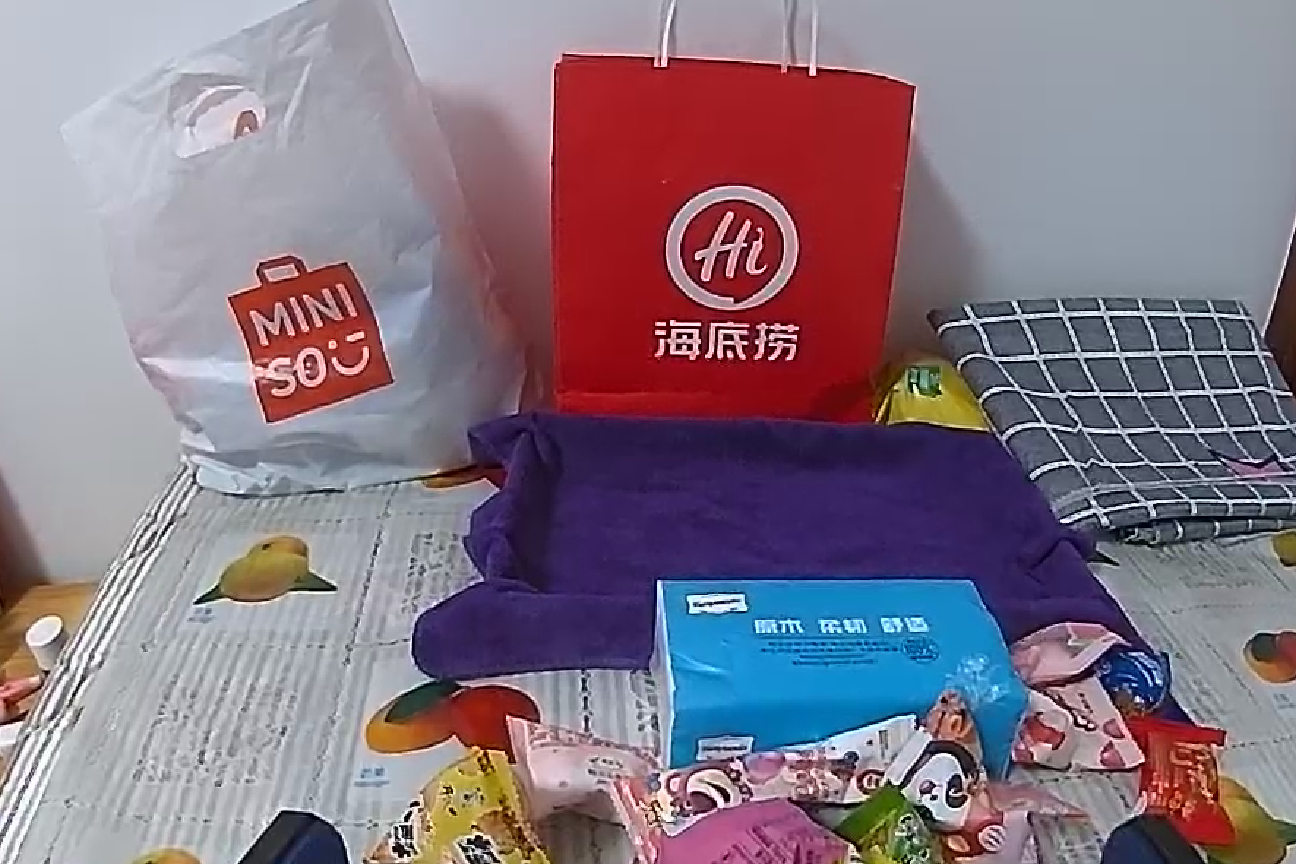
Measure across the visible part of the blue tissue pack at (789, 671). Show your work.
True span ≈ 15.3 cm
Opposite edges: (663, 669), (1020, 677)
Span in pixels = √((1020 − 663)² + (677 − 669)²) = 357 px
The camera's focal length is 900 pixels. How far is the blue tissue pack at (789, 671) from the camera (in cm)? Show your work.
Depth = focal length × true span / span in pixels = 900 × 15.3 / 357 = 38.6 cm
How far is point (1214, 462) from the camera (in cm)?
63.2
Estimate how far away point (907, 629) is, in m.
0.39
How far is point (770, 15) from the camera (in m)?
0.55
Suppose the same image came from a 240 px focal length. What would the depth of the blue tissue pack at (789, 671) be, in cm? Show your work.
Depth = focal length × true span / span in pixels = 240 × 15.3 / 357 = 10.3 cm
